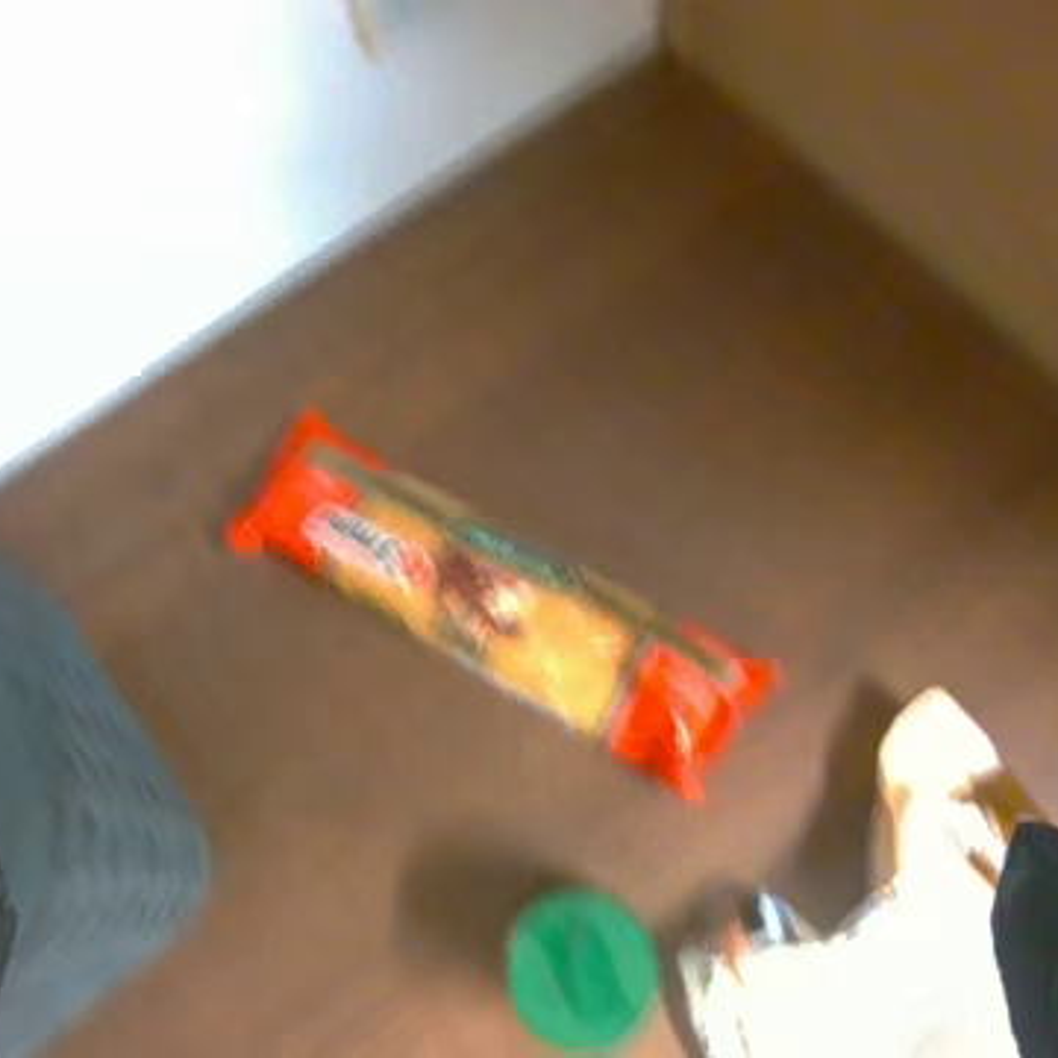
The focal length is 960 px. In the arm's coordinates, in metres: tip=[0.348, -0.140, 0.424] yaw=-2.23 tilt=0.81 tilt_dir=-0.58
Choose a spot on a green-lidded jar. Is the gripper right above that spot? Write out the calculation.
Green-lidded jar: at (580, 944)
Going straight down, the gripper lands at: (573, 900)
Offset right in the image ≈ 0.003 m
Offset up in the image ≈ -0.018 m
Image right, in the arm's axes = (cos(yaw), sin(yaw)) = (cos(-2.23), sin(-2.23)) = (-0.612, -0.790)
Image up, in the arm's axes = (-sin(yaw), cos(yaw)) = (0.790, -0.612)
Move = offset right * image right + offset up * image up = 0.003 * (-0.612, -0.790) + (-0.018) * (0.790, -0.612) = (-0.016, 0.009) m
Target = tip + move = (0.348, -0.140) + (-0.016, 0.009) = (0.332, -0.131) m
Distance to move = sqrt((-0.016)^2 + 0.009^2) = 0.018 m
Lined up (within 0.02 m)? 0.018 < 0.02, so yes
